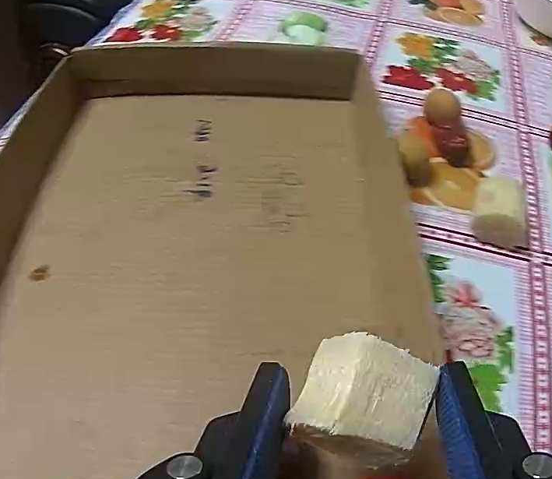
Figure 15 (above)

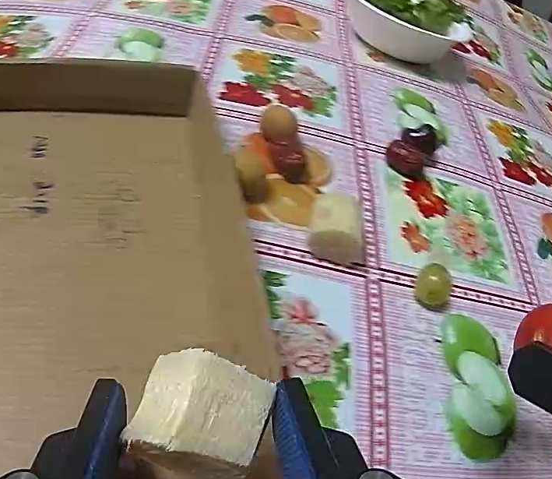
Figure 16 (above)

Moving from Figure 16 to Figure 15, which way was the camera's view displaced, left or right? left
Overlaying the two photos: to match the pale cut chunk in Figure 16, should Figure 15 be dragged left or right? left
